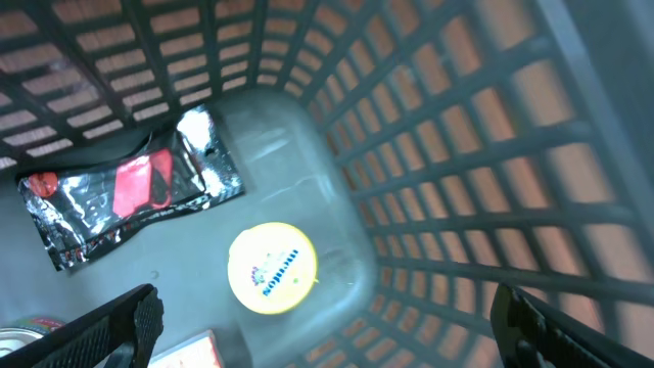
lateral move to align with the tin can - Left 8.4 in.
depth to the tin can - 9.2 in.
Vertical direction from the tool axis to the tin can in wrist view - Down.
